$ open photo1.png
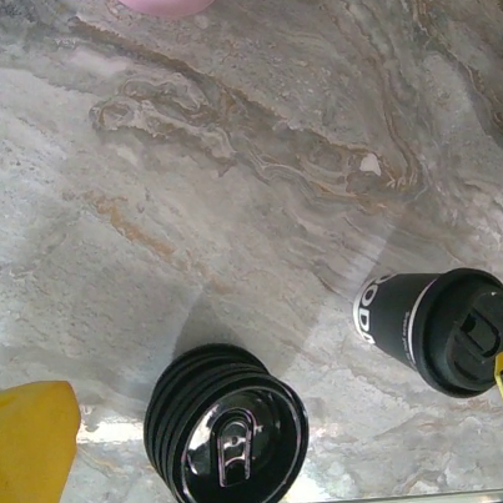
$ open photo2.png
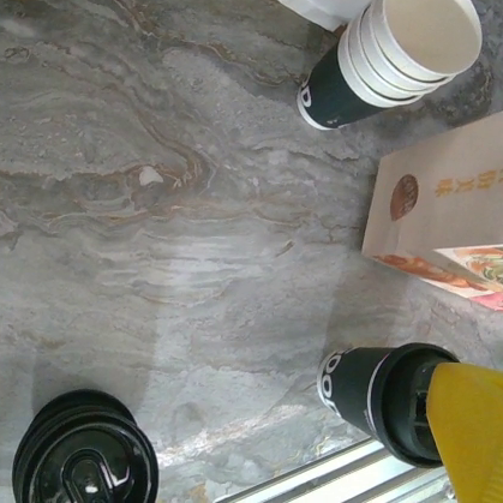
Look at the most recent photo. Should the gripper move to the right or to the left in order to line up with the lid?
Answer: Left.
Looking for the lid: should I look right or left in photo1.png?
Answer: Right.
